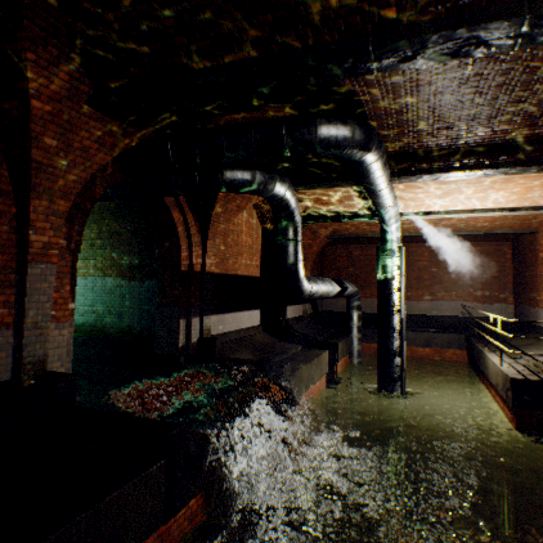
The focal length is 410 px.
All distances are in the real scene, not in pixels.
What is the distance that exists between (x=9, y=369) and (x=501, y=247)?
72.2 ft

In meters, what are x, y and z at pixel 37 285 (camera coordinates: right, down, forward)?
(-3.21, 0.18, 5.45)

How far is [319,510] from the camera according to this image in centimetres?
1209

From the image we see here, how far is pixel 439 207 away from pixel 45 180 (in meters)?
11.1

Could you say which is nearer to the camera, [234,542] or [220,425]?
[234,542]

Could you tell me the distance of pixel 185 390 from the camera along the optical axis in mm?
8443

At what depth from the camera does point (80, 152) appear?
5558mm

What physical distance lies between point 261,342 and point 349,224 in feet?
24.2

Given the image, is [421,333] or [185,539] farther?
[421,333]

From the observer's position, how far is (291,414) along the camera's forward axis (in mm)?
9847

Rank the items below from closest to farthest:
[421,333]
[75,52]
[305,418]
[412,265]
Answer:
[75,52]
[305,418]
[421,333]
[412,265]

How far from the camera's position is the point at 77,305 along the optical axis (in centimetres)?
1131

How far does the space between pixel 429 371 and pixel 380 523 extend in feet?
28.5

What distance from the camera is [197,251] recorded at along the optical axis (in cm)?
981

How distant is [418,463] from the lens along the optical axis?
58.0ft

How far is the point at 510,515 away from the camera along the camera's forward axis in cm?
1094

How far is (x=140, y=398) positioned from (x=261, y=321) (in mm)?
6899

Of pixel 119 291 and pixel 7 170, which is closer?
pixel 7 170

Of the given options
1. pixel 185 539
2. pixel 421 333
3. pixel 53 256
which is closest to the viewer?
pixel 185 539

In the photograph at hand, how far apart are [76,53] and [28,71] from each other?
553 mm

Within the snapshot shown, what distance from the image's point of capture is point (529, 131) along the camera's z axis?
708 centimetres

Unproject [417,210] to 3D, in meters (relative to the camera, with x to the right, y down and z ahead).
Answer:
(4.52, -1.94, 13.14)

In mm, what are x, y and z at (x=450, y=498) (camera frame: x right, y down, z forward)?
(5812, 7387, 14359)
